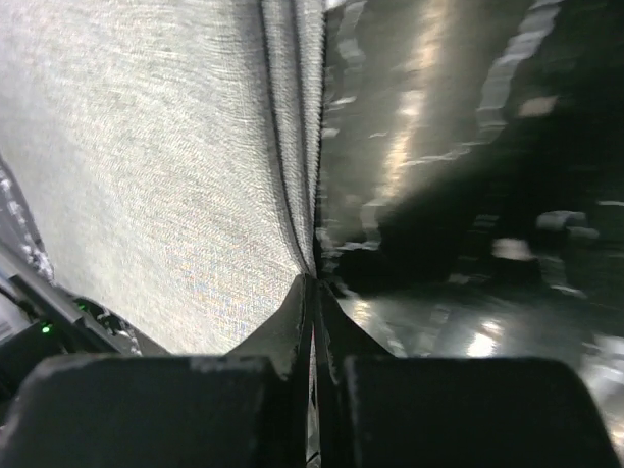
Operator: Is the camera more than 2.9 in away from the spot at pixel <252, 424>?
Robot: nope
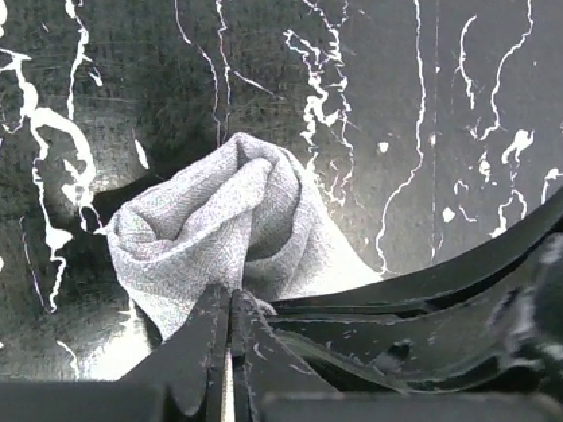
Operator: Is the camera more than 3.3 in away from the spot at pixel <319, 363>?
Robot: yep
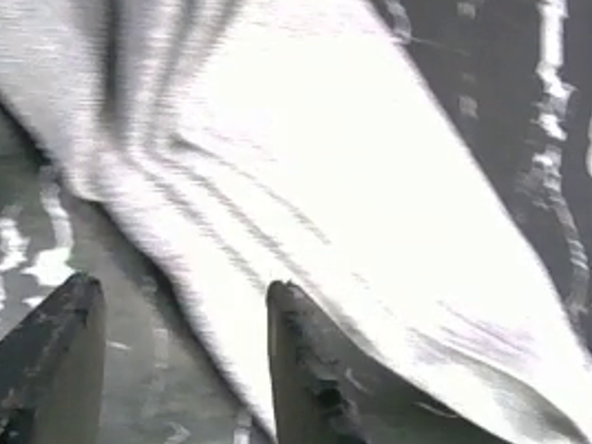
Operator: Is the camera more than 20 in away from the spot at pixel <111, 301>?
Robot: nope
